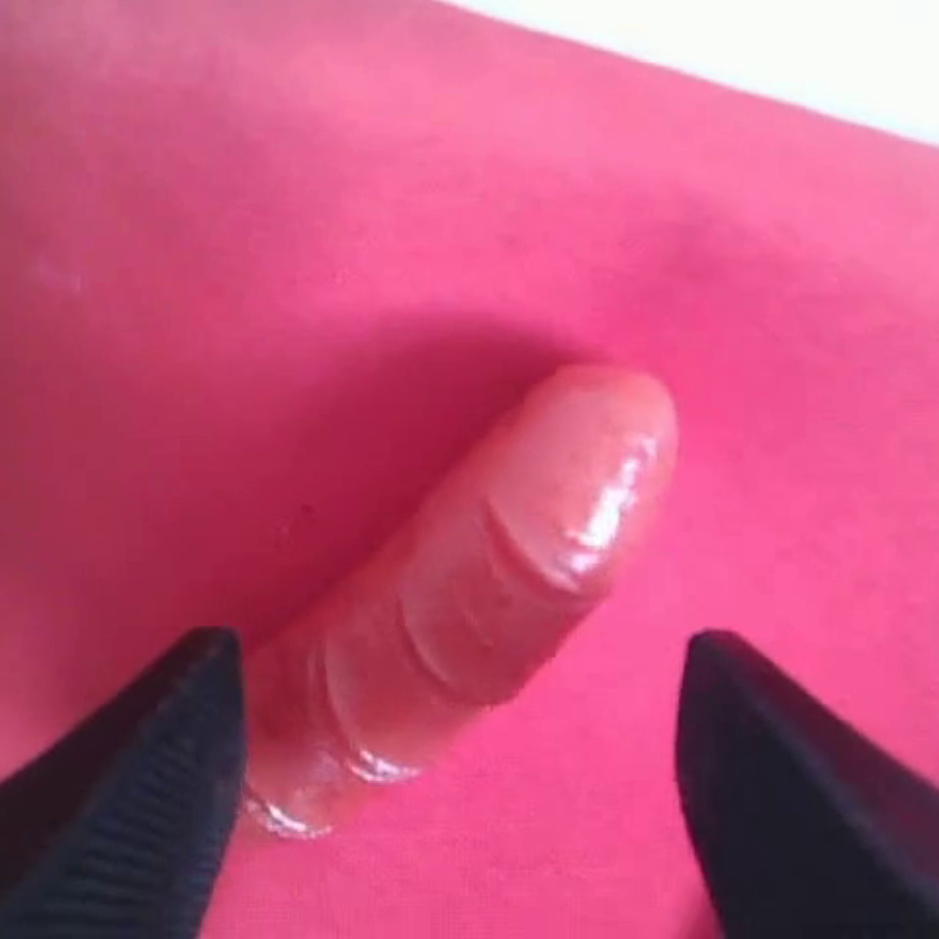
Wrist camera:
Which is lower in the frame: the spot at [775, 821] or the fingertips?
The spot at [775, 821].
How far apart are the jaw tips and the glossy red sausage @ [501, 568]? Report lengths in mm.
17mm.
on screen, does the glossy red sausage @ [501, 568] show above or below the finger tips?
Above.
